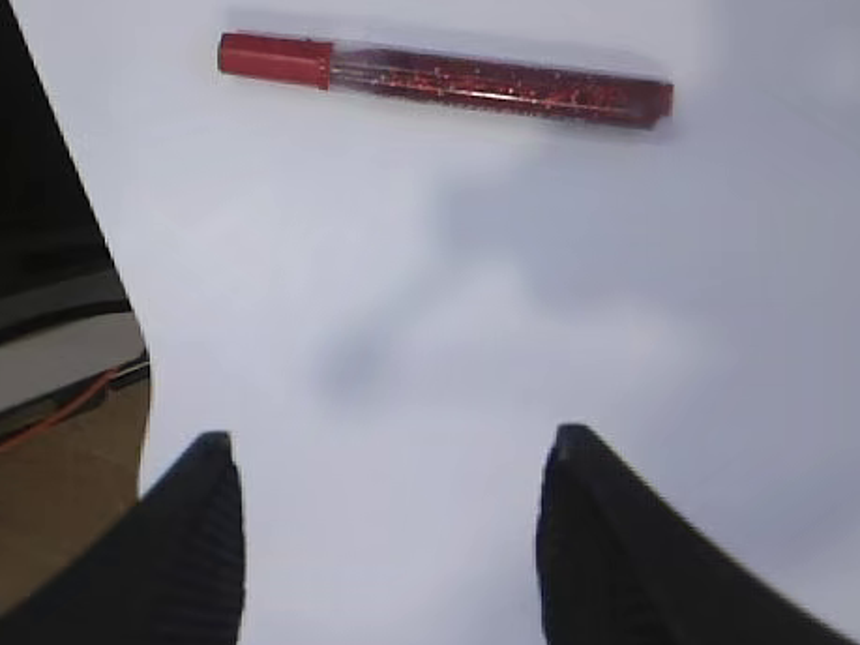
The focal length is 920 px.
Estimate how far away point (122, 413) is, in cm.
109.8
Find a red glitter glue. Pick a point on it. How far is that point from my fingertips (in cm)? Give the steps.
Where the fingertips would meet: at (385, 455), depth ≈ 12.1 cm
Red glitter glue: at (448, 75), depth ≈ 26.1 cm
Forward = object depth - fingertip depth = 26.1 - 12.1 = 14.0 cm
Right of the fingertips ≈ 1.7 cm
Down from the fingertips ≈ -7.8 cm
Distance = √(forward² + right² + down²) = √(14.0² + 1.7² + (-7.8)²) = 16.1 cm
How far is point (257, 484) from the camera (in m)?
0.29
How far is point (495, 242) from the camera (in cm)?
27.9
